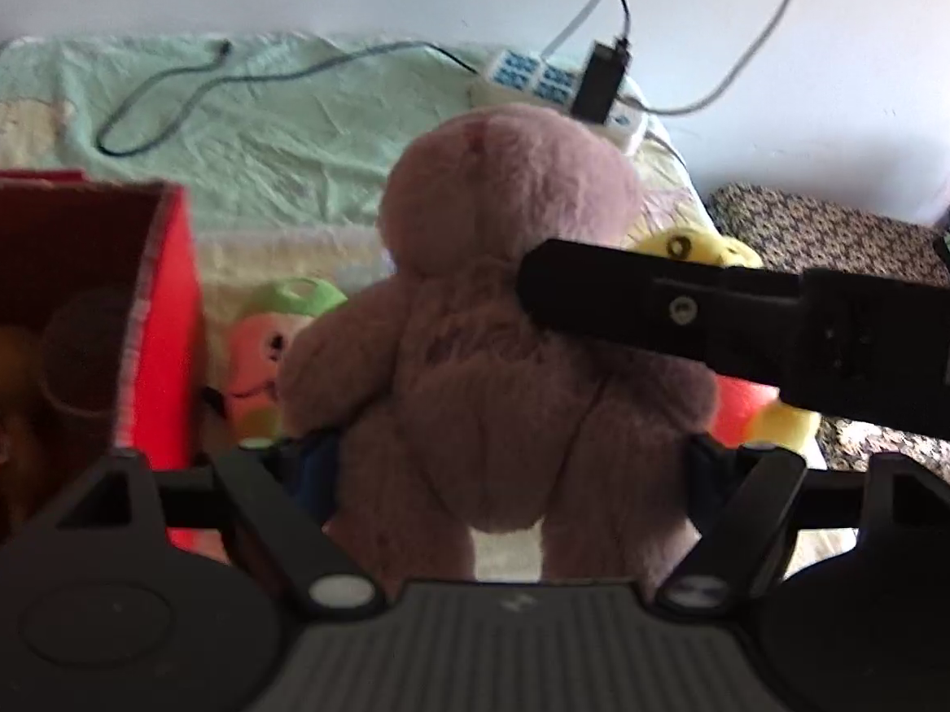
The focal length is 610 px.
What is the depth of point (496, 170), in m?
0.128
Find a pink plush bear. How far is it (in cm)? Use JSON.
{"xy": [479, 418], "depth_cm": 11.0}
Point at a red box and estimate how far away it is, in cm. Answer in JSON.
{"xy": [40, 224], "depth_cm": 22.6}
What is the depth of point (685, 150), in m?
0.842
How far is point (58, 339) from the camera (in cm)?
24.6
